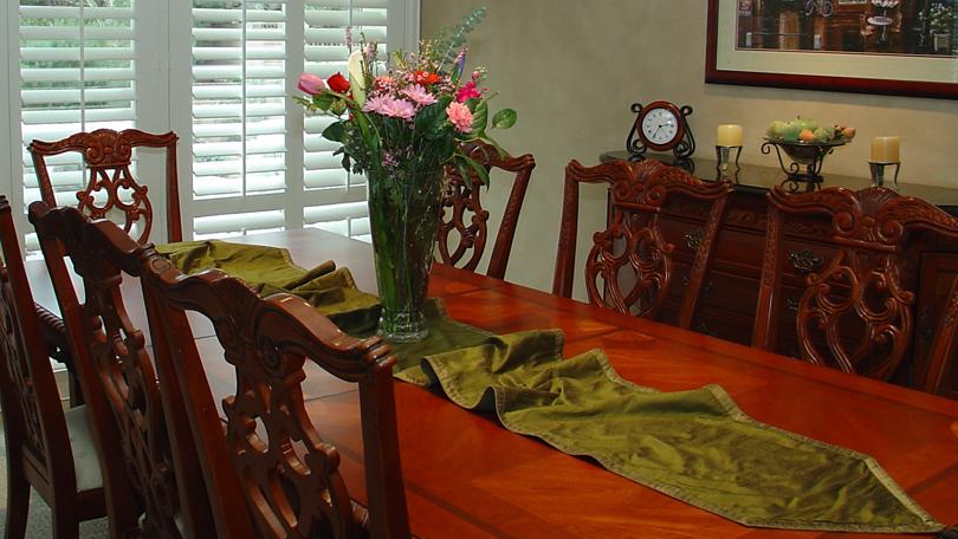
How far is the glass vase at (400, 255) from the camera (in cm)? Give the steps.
Endpoints: (405, 166), (405, 342)
True size ≈ 38.0 cm
Apparent size = 342 − 166 = 176 px
Focal length ≈ 1060 px
Distance = focal length × true size / apparent size = 1060 × 38.0 / 176 = 228.9 cm
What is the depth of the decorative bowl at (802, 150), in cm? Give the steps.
Endpoints: (763, 137), (854, 137)
True size ≈ 28.0 cm
Apparent size = 854 − 763 = 91 px
Distance = focal length × true size / apparent size = 1060 × 28.0 / 91 = 326.2 cm
